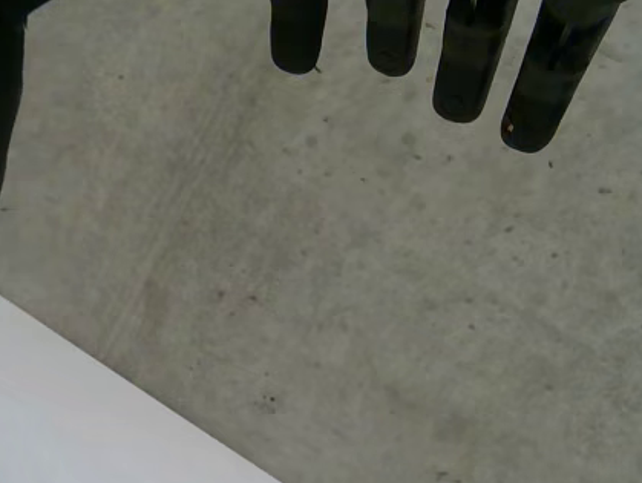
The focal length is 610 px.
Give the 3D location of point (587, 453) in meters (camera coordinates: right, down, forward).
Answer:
(0.271, 0.216, 0.619)

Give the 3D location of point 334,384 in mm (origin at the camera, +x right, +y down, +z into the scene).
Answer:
(15, 159, 667)

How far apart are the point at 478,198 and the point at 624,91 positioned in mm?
169

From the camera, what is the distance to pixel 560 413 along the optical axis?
625 millimetres

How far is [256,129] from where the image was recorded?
27.18 inches

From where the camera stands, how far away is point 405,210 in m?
0.658

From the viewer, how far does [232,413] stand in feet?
2.256

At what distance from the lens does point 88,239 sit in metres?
0.726

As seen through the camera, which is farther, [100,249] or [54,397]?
[100,249]

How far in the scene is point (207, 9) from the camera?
705mm

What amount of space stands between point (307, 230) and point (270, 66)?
188mm

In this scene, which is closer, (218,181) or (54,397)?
(54,397)

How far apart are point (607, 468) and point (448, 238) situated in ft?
0.926

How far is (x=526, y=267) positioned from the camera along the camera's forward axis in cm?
63.5

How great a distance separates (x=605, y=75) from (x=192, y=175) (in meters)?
0.444

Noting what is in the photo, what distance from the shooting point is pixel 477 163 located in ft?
2.119

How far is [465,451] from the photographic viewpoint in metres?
0.640

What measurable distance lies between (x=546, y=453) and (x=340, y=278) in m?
0.279

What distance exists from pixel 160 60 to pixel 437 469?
1.839ft

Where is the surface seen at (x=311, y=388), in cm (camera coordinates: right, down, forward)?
(-1.1, 16.6, 67.1)
